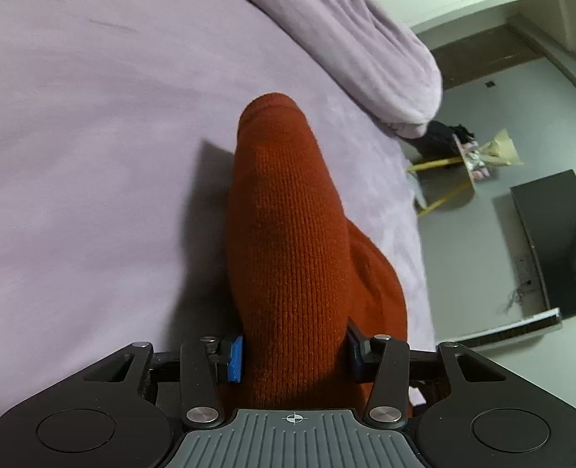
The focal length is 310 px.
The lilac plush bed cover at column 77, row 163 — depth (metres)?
0.154 m.

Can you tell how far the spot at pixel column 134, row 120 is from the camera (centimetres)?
19.7 cm.

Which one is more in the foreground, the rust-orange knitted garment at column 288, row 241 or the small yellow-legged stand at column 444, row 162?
The rust-orange knitted garment.

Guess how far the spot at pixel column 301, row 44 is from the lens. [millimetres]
487 mm.

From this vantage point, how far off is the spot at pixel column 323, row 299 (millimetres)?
122 mm.

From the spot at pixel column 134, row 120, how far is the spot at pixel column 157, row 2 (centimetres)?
18.2 cm.

